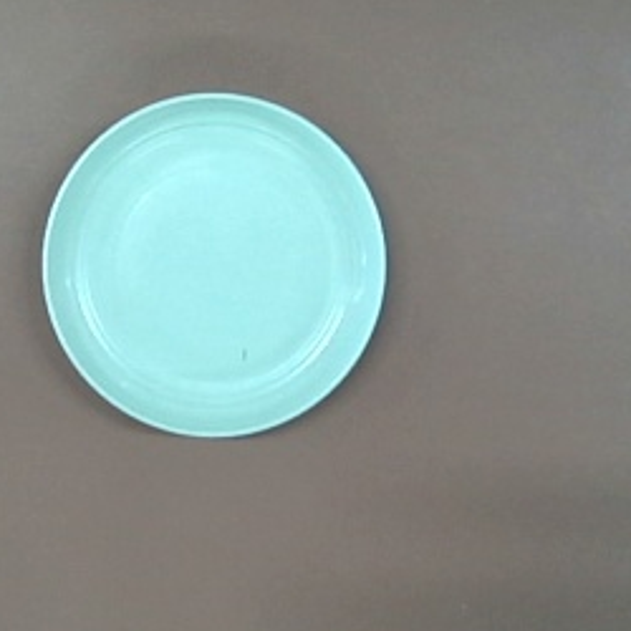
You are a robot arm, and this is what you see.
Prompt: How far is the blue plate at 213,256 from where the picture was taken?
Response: 58.6 cm

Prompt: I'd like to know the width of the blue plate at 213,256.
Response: 19.8 cm

